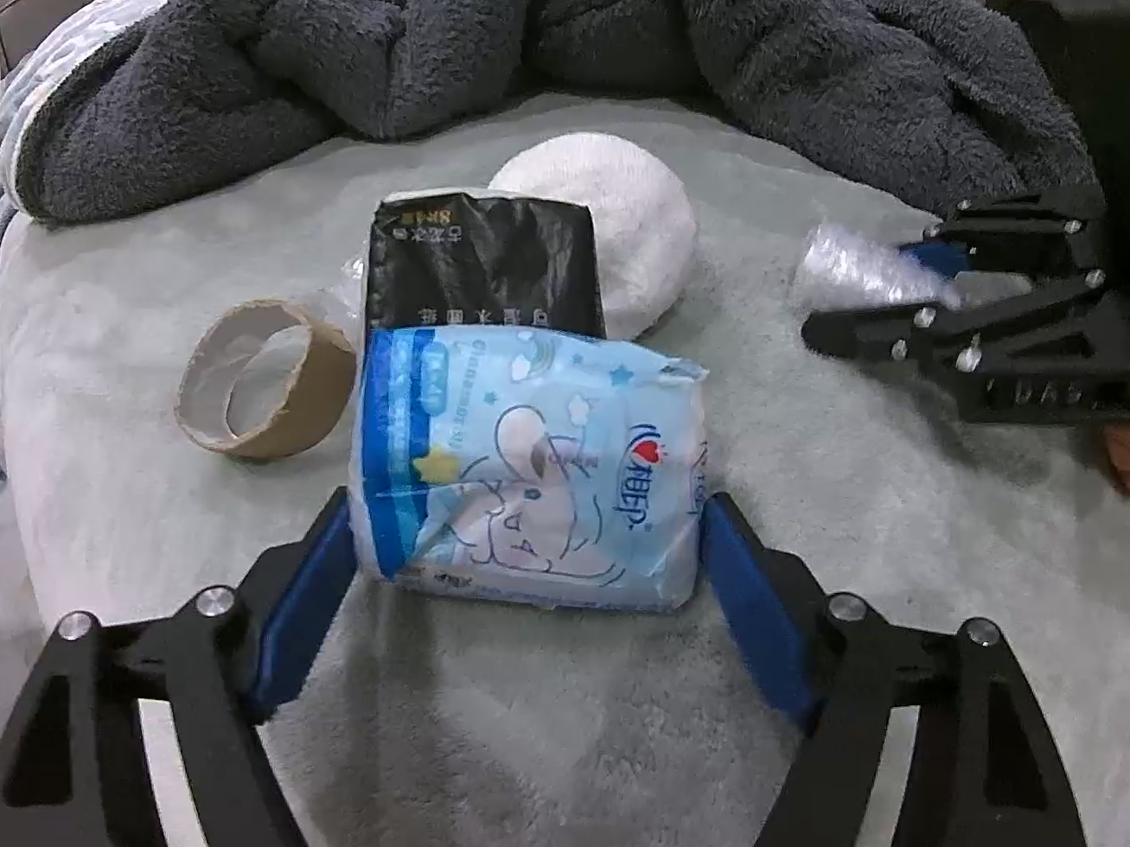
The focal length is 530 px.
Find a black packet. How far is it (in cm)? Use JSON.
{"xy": [452, 257], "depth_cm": 11.9}
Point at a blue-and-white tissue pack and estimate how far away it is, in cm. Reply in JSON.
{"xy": [520, 464], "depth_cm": 10.0}
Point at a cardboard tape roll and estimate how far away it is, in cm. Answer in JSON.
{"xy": [313, 394], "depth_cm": 12.7}
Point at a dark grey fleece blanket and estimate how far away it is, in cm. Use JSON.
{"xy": [394, 20], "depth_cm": 27.2}
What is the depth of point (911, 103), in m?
0.21
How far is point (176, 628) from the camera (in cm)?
6.1
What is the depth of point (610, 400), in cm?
10.4
